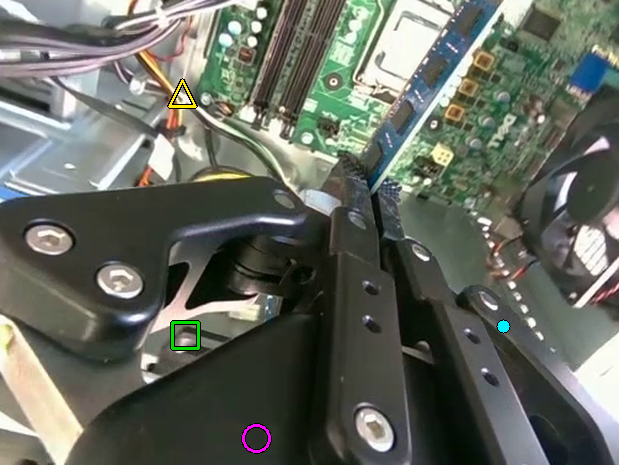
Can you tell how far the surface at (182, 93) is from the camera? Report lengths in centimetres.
About 31 cm.
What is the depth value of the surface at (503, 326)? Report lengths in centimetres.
11 cm or so.
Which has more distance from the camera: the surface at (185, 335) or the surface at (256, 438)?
The surface at (185, 335), by depth.
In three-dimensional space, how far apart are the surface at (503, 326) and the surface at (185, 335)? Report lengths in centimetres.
roughly 18 cm
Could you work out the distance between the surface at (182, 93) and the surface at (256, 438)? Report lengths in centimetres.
It comes to 28 cm.
